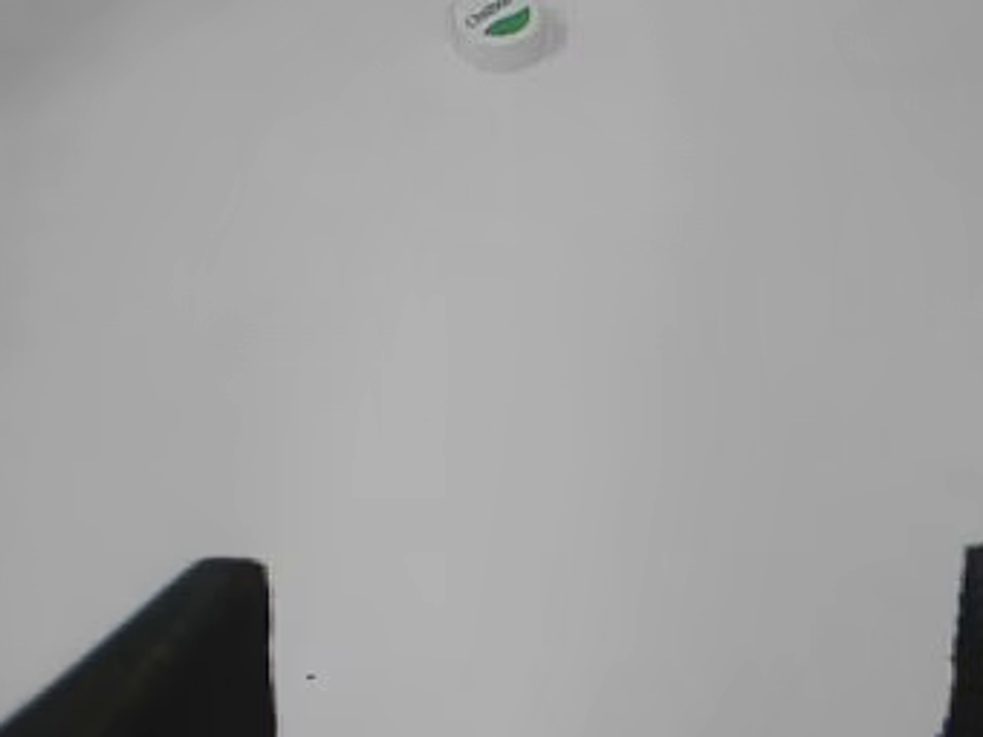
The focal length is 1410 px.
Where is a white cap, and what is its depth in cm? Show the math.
Location: (498, 24)
Opposite edges: (454, 41), (543, 15)
Size in the image = √((543 − 454)² + (41 − 15)²) = 93 px
True size ≈ 3.3 cm
Depth = focal length × true size ÷ size in the image = 1410 × 3.3 ÷ 93 = 50.0 cm
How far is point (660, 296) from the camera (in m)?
0.443
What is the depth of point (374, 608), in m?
0.375
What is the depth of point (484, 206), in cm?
46.1
